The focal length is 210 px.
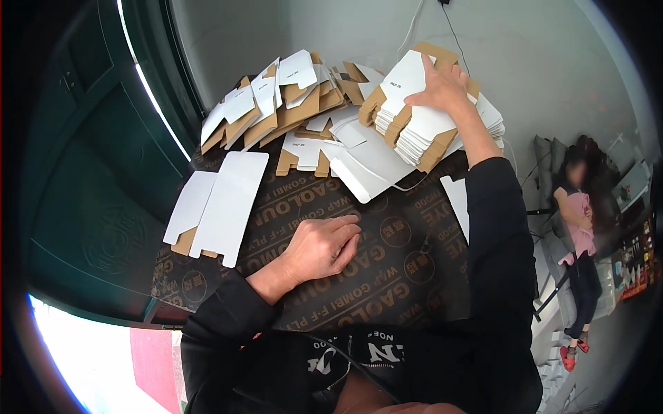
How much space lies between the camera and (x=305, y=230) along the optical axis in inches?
11.25

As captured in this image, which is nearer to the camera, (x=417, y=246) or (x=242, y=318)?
(x=242, y=318)

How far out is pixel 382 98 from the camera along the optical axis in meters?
0.394

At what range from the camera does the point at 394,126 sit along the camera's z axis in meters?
0.384

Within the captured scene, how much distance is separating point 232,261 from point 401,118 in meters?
0.404

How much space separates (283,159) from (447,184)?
0.372 m

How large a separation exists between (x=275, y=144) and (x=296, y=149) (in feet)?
0.203

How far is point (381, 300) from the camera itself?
1.106 feet

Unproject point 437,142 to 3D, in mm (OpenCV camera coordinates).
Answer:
(170, -122, 344)

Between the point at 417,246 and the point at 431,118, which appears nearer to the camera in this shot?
the point at 431,118

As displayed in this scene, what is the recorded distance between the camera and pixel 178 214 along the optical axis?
13.71 inches

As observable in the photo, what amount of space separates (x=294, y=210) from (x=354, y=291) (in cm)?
18.6

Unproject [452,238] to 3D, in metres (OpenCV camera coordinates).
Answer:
(0.228, 0.060, 0.398)

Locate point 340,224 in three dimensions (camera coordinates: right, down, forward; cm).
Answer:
(-0.4, 2.0, 29.7)

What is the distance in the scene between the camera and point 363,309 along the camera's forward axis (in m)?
0.328

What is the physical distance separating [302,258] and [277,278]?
48 mm

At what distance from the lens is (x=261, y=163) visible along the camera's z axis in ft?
1.379

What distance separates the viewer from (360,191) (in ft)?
1.296

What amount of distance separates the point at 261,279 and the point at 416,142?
347 millimetres

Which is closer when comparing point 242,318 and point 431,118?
point 242,318

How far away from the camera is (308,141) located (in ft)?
1.522
